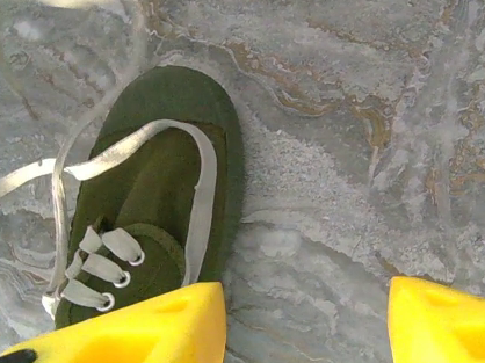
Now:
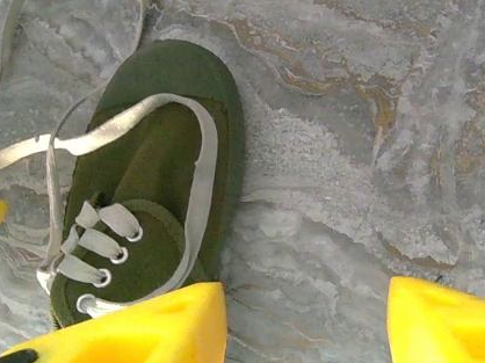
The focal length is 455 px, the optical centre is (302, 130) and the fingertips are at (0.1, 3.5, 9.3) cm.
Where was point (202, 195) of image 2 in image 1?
[202, 218]
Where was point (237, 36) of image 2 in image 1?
[235, 60]
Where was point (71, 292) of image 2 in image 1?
[75, 317]
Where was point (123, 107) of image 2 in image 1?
[125, 132]
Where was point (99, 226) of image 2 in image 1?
[102, 251]
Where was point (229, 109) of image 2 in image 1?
[227, 133]
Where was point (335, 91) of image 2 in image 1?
[331, 112]
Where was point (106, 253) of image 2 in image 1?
[109, 277]
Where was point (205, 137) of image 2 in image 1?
[205, 161]
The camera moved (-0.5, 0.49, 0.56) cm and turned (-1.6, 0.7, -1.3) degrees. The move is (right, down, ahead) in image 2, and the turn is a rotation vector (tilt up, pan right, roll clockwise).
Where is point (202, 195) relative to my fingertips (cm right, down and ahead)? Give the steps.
In image 1: (202, 218)
Lens distortion: small
Corrected for the turn = (202, 218) rotated by (1.6, -0.7, 1.3) degrees = (195, 203)
Shift in y = 203 - 195 = 8 px, too small to triangulate
Depth by eye ≈ 21.4 cm
Right of the camera = (x - centre x) * depth / focal length = (202 - 302) * 21.4 / 455 = -4.7 cm
Down from the camera = (y - centre y) * depth / focal length = (195 - 130) * 21.4 / 455 = 3.1 cm
From the fingertips = (right, down, depth) - fingertips = (-4.7, 3.1, 21.4) - (0.1, 3.5, 9.3) = (-4.8, -0.4, 12.1) cm
Between the fingers? no
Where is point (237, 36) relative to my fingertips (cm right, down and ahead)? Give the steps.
In image 1: (235, 60)
Lens distortion: small
Corrected for the turn = (235, 60) rotated by (1.6, -0.7, 1.3) degrees = (231, 45)
Shift in y = 45 - 36 = 9 px, too small to triangulate
Depth by eye ≈ 28.6 cm
Right of the camera = (x - centre x) * depth / focal length = (237 - 302) * 28.6 / 455 = -4.1 cm
Down from the camera = (y - centre y) * depth / focal length = (36 - 130) * 28.6 / 455 = -5.9 cm
From the fingertips = (right, down, depth) - fingertips = (-4.1, -5.9, 28.6) - (0.1, 3.5, 9.3) = (-4.2, -9.4, 19.3) cm
Between the fingers? no
